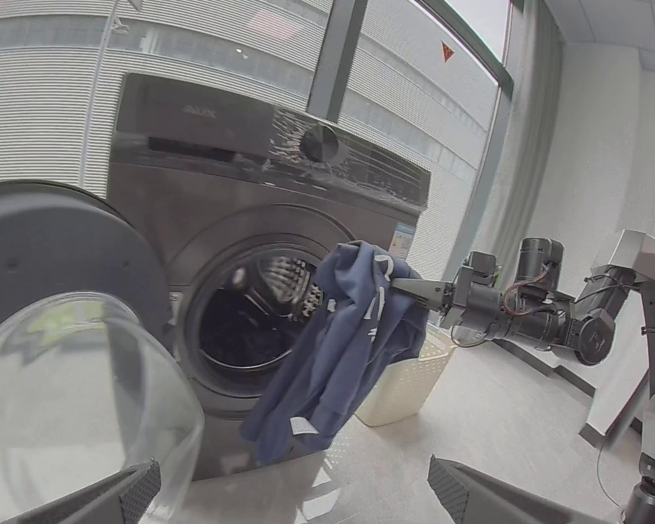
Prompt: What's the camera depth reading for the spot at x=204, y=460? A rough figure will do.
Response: 52 cm

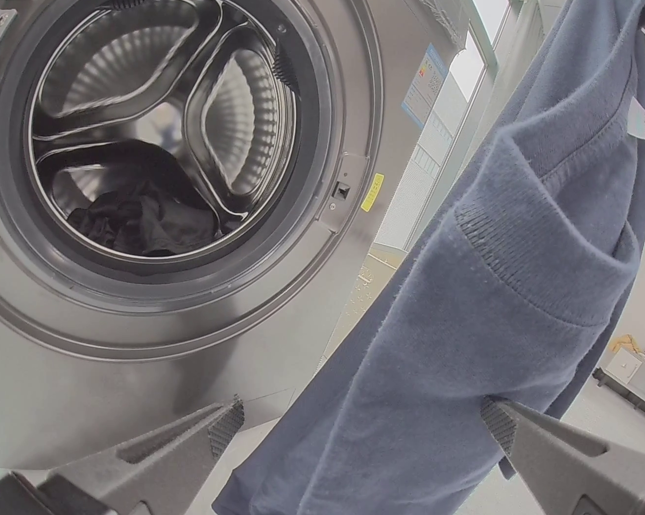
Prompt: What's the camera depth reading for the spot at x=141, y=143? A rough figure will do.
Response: 37 cm

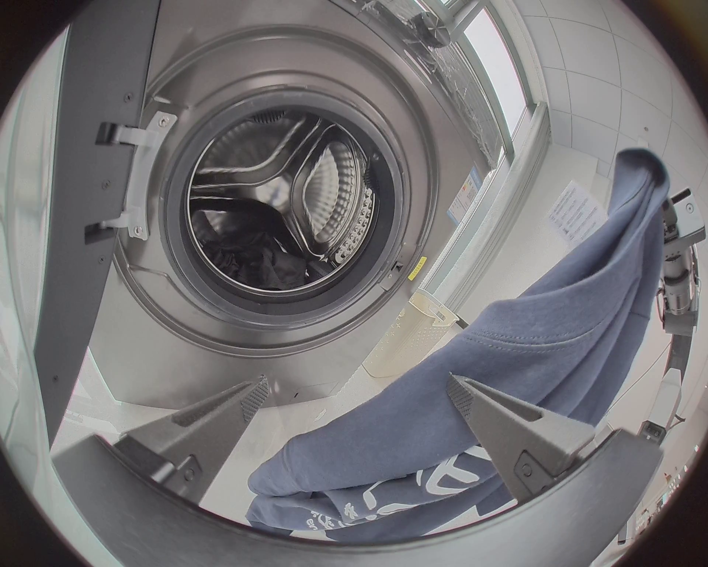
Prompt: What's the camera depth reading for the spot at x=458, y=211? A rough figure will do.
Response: 34 cm

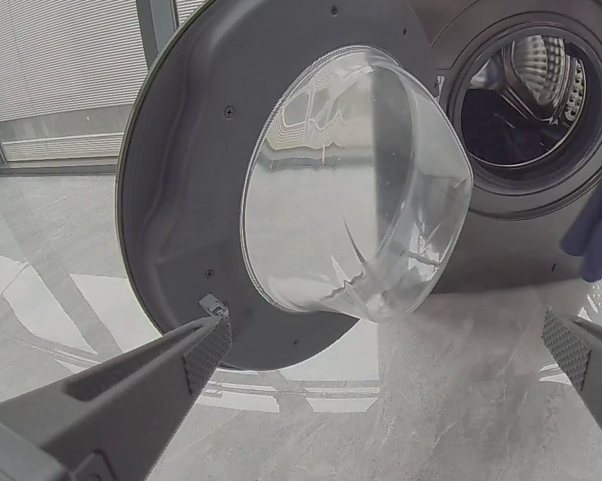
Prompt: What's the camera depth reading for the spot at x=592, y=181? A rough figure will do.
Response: 51 cm

